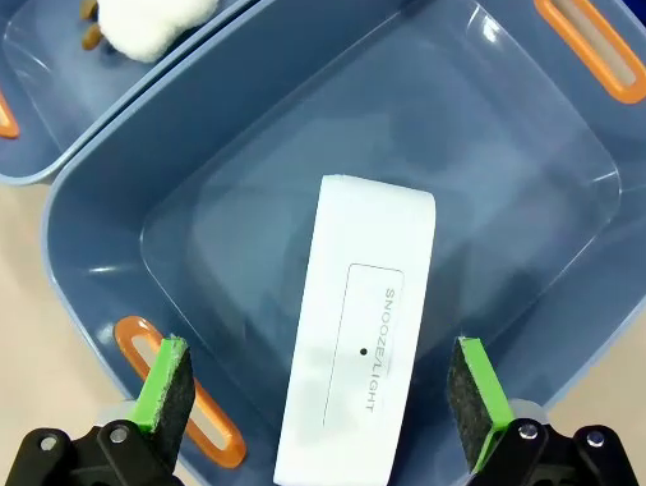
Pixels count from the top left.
Find the distance between the point at (271, 477) and the camera. Tell me briefly.
=> 197 millimeters, roughly.
what depth is the point at (511, 73) at
Tell me briefly.
=> Roughly 252 millimeters.
What's the distance between the point at (68, 40) and the point at (511, 73)? Tell me briefly.
=> Roughly 293 millimeters.
Are the camera and the point at (225, 289) less than 100 millimeters apart? Yes or no?
=> no
Are the camera and the point at (247, 211) less than 500 millimeters apart? Yes or no?
=> yes
